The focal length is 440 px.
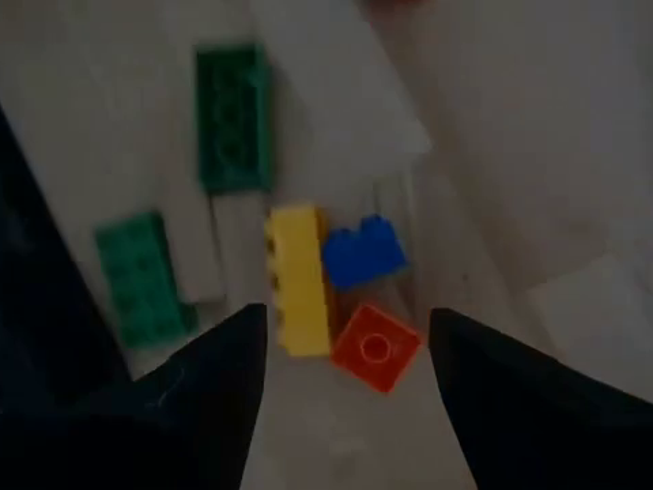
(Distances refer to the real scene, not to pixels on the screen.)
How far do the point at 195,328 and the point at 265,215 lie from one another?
0.230 feet

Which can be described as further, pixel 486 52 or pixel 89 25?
pixel 89 25

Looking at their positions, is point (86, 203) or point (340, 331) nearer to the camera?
point (340, 331)

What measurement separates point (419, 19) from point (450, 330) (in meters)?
0.173

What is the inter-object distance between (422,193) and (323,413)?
0.390ft

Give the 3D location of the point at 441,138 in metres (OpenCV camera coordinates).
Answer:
(0.054, -0.051, 0.212)

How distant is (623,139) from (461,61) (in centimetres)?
8.0

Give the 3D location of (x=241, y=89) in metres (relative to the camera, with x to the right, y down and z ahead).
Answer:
(-0.039, -0.071, 0.201)

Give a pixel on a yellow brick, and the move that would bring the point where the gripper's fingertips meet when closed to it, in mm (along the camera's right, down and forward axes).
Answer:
(297, 278), offset (-20, -5, 81)

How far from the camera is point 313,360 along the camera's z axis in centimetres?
22.2

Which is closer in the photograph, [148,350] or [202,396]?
[202,396]

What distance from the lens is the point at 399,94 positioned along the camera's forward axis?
0.214 meters

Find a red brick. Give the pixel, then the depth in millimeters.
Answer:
(376, 345), 196 millimeters

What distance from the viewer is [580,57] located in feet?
0.665

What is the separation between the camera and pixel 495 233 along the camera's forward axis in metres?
0.209

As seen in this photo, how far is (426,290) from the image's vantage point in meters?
0.214

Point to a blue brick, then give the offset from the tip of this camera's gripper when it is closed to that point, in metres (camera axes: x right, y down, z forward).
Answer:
(362, 252), offset (0.008, -0.016, 0.077)

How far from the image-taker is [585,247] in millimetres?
204

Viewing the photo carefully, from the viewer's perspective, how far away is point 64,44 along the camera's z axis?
23.8cm

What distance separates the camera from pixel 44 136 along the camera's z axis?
24.0 cm
